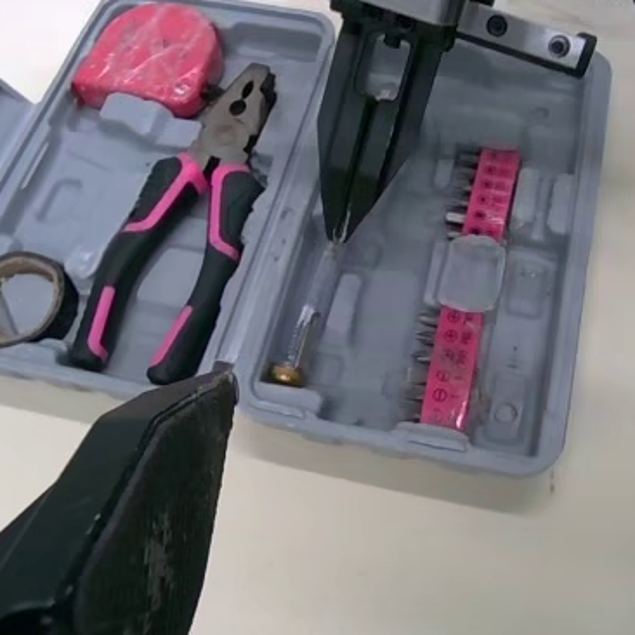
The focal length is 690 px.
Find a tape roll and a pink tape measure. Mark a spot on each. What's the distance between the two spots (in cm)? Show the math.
Tape roll: at (16, 297), depth ≈ 27.1 cm
Pink tape measure: at (148, 56), depth ≈ 31.1 cm
Offset across the image ≈ 11.8 cm
Depth offset = 31.1 - 27.1 = 4.0 cm
Distance = √(offset across the image² + depth offset²) = √(11.8² + 4.0²) = 12.5 cm
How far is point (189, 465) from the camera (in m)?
0.081
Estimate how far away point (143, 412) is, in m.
0.078
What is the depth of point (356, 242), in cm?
27.6
